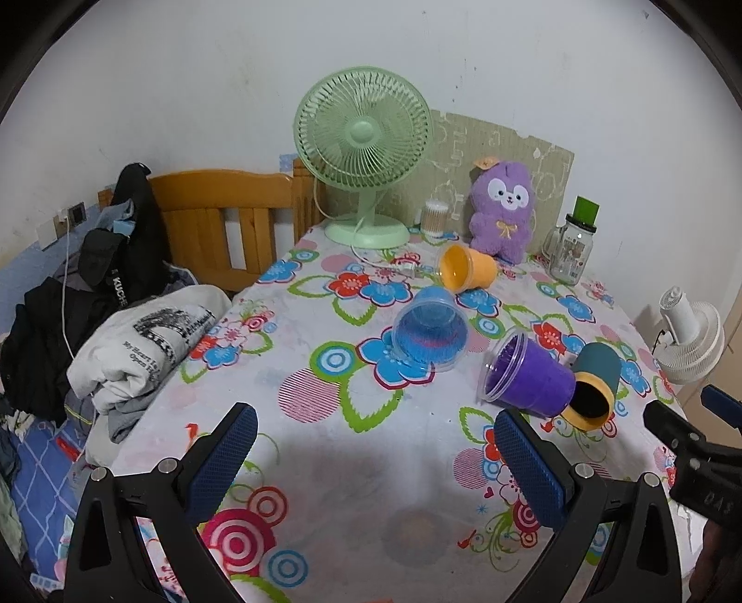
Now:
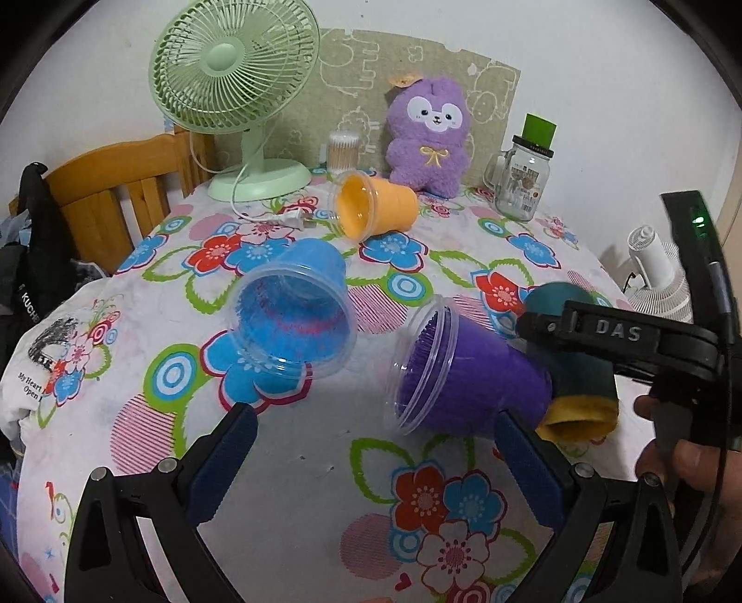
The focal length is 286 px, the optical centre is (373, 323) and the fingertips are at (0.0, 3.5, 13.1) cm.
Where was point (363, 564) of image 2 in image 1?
[465, 478]
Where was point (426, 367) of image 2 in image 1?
[510, 360]
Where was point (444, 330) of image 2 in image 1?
[520, 345]
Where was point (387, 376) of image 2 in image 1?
[479, 375]
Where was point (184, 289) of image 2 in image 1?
[331, 306]
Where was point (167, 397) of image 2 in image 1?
[332, 372]
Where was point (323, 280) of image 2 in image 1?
[458, 311]
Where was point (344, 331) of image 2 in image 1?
[457, 346]
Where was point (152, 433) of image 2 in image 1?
[320, 393]
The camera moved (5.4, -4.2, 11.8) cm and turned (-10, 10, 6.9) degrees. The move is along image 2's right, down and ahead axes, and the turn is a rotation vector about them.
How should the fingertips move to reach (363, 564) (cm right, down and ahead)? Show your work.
Match in image 1: (465, 478)
Lens distortion: too large to triangulate
Estimated depth ~ 10.5 cm
Right of the camera ~ -0.5 cm
Down from the camera ~ 12.0 cm
Offset = (right, down, depth) - fingertips = (-0.5, 12.0, 10.5) - (0.0, 3.5, 13.1) = (-0.5, 8.5, -2.6) cm
If I closed now, would that point be between the fingertips? no
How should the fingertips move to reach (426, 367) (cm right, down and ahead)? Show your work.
Match in image 1: (510, 360)
Lens distortion: small
Corrected for the turn = (510, 360) rotated by (10, -10, -6.9) degrees = (453, 296)
Shift in y = 296 - 367 = -71 px
Pixels from centre = 296 - 323 = -27 px
Depth = (focal length * move down - pixels from centre * move ahead) / shift = (286 * (-4.2) - (-27) * 11.8) / (-71) = (-1201.2 - (-318.6)) / (-71) = -882.6 / (-71) = 12.4 cm
Right of the camera = (x - centre x) * depth / focal length = (426 - 373) * 12.4 / 286 = 2.3 cm
Down from the camera = (y - centre y) * depth / focal length = (367 - 323) * 12.4 / 286 = 1.9 cm
Offset = (right, down, depth) - fingertips = (2.3, 1.9, 12.4) - (0.0, 3.5, 13.1) = (2.3, -1.6, -0.7) cm
If I closed now, would that point be between the fingertips? maybe
